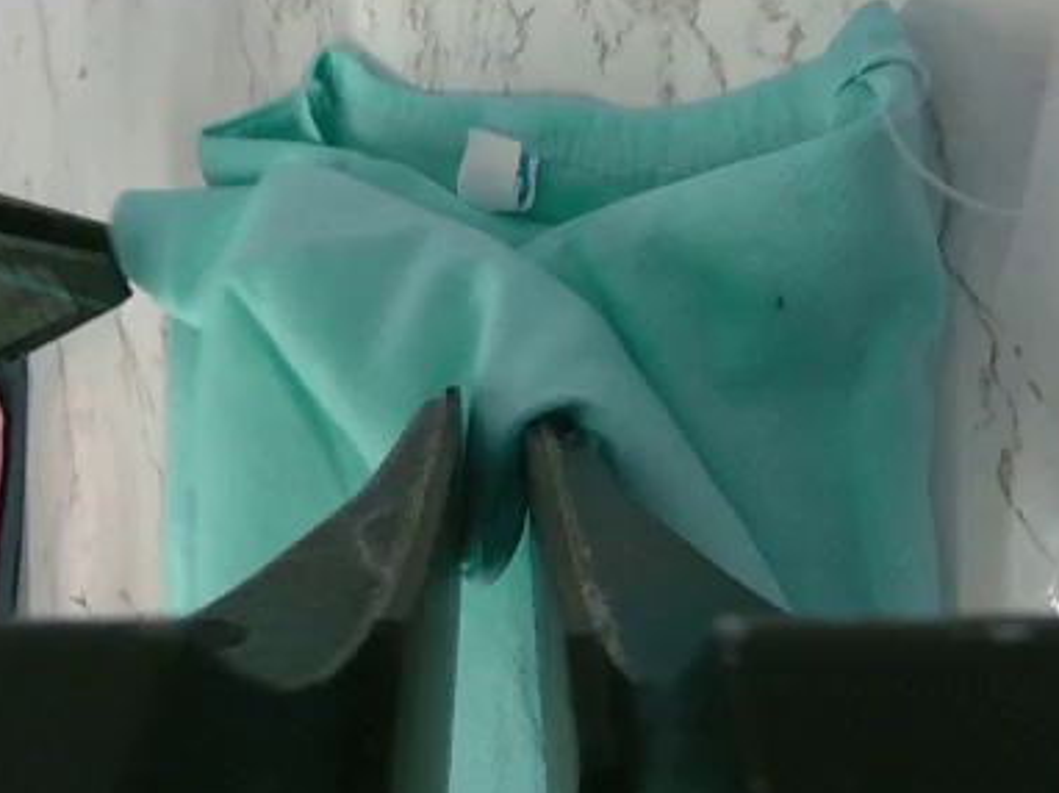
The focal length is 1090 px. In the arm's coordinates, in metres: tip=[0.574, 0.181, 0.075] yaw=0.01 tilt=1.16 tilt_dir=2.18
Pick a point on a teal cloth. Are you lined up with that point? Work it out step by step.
Teal cloth: pixel (719, 281)
Where the gripper would land if lowered vertically: (494, 428)
Error right in the image: about 0.010 m
Error up in the image: about 0.020 m
Image right, in the arm's axes = (cos(yaw), sin(yaw)) = (cos(0.01), sin(0.01)) = (1.000, 0.010)
Image up, in the arm's axes = (-sin(yaw), cos(yaw)) = (-0.010, 1.000)
Move = error right * image right + error up * image up = 0.010 * (1.000, 0.010) + 0.020 * (-0.010, 1.000) = (0.010, 0.020) m
Goal = tip + move = (0.574, 0.181) + (0.010, 0.020) = (0.584, 0.201) m
Length of the move = sqrt(0.010^2 + 0.020^2) = 0.022 m
Lined up (within 0.02 m)? 0.022 >= 0.02, so no
